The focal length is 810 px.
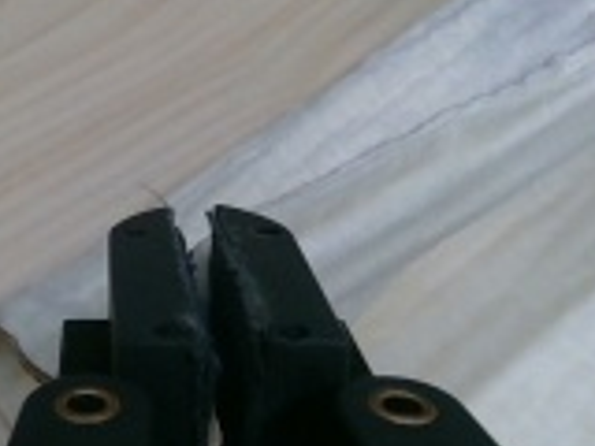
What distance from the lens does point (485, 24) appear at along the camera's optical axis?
25.6 centimetres

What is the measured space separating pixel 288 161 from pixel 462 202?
45mm

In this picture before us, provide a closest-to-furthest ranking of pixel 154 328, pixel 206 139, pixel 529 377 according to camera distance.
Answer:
1. pixel 154 328
2. pixel 529 377
3. pixel 206 139

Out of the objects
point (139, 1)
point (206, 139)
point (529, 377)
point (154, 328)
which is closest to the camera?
point (154, 328)

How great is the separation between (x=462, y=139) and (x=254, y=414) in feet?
0.511

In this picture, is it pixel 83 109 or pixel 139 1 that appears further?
pixel 139 1

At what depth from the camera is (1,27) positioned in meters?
0.221

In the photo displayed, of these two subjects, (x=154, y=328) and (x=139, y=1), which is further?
(x=139, y=1)

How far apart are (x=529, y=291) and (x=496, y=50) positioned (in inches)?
3.12

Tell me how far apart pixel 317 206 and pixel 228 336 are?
4.57 inches

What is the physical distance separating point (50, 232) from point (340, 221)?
0.070 metres

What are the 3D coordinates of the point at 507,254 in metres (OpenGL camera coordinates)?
(0.049, -0.008, -0.212)

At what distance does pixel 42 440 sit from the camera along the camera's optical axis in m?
0.064

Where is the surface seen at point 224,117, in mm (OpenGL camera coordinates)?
(-20, 29, -219)

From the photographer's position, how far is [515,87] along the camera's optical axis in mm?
237

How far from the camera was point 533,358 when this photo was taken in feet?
0.644

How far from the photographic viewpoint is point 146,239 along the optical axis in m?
0.096

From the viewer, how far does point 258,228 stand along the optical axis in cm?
10.3

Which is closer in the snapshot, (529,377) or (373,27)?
(529,377)

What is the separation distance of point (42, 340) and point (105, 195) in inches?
1.67

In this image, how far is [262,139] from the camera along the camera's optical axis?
217mm

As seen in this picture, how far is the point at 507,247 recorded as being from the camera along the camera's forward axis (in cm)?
21.3

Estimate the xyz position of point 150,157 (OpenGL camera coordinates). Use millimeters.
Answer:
(-38, 17, -206)
